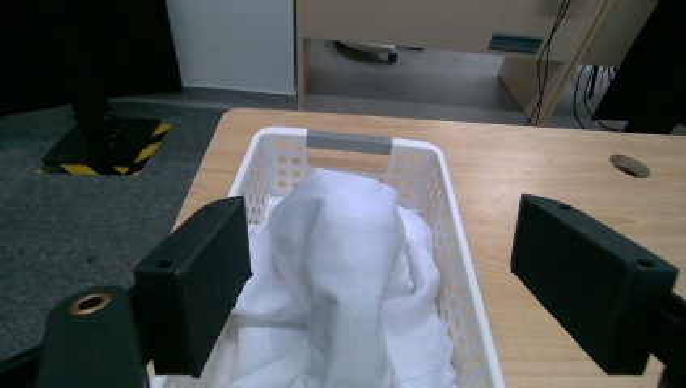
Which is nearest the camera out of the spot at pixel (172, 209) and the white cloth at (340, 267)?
The white cloth at (340, 267).
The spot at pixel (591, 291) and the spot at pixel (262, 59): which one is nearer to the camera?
The spot at pixel (591, 291).
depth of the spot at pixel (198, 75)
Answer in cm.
153.9 cm.
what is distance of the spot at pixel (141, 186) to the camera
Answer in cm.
123.8 cm.
